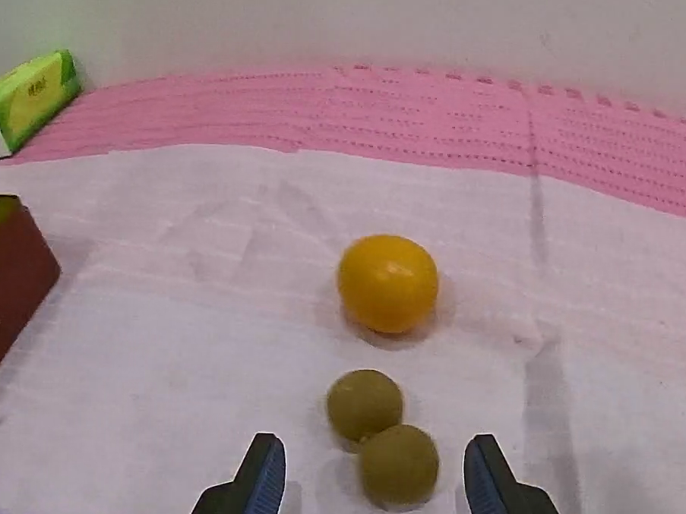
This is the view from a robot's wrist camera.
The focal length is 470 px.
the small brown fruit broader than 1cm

Yes.

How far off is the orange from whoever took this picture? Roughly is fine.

16cm from the camera.

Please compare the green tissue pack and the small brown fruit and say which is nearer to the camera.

The small brown fruit is closer to the camera.

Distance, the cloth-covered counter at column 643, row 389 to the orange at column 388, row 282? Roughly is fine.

Around 11cm, point to point.

